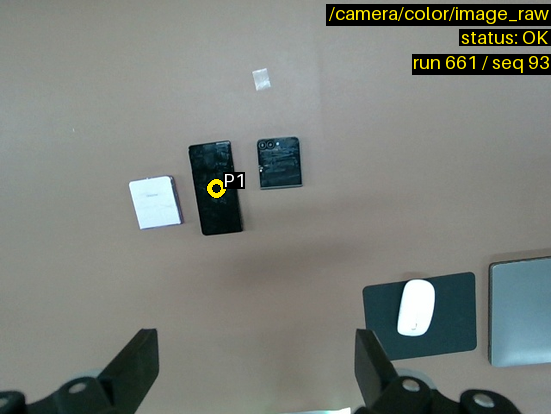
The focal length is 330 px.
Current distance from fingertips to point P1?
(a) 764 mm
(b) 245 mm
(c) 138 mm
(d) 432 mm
(d) 432 mm
